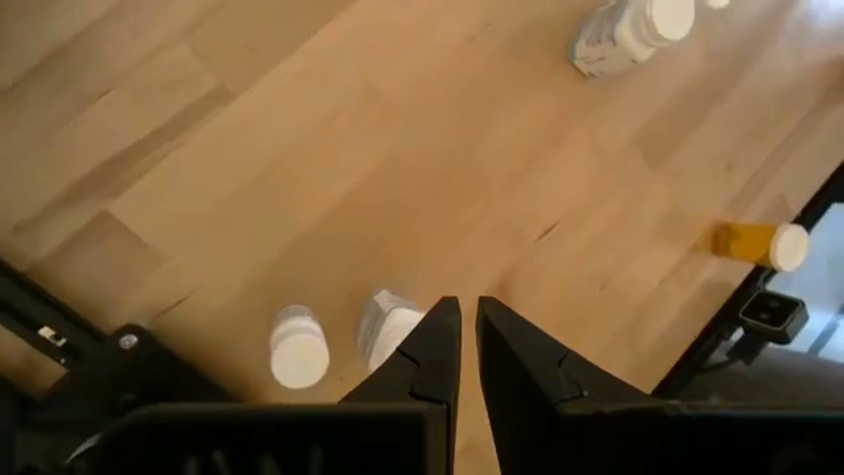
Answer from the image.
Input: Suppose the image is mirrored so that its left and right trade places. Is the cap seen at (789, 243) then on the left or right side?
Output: Left
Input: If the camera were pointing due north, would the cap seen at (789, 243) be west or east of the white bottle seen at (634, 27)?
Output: East
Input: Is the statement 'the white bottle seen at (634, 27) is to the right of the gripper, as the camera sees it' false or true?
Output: True
